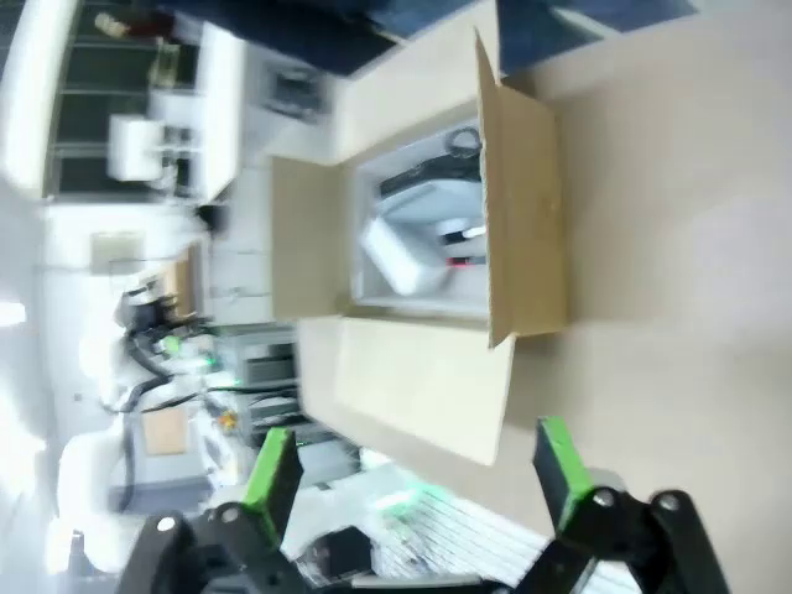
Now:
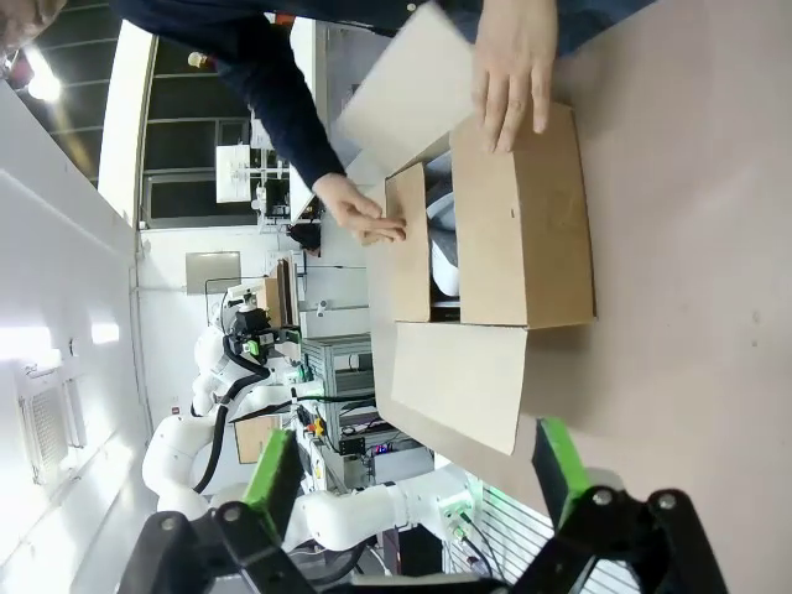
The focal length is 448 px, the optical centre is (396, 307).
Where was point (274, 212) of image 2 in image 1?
[182, 192]
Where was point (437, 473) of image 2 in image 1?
[372, 473]
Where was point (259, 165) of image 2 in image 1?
[172, 142]
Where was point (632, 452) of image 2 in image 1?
[605, 457]
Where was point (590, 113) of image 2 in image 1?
[579, 120]
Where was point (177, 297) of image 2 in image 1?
[81, 277]
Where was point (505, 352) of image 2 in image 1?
[485, 357]
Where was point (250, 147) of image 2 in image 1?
[164, 124]
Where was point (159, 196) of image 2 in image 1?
[67, 169]
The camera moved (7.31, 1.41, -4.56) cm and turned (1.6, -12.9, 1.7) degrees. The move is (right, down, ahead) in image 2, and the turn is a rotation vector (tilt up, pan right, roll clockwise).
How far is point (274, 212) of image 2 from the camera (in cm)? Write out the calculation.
In image 1: (182, 192)
Lens distortion: too large to triangulate
Depth by eye ≈ 462.1 cm
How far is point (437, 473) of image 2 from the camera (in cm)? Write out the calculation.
In image 1: (372, 473)
Lens distortion: too large to triangulate
Depth by eye ≈ 101.2 cm
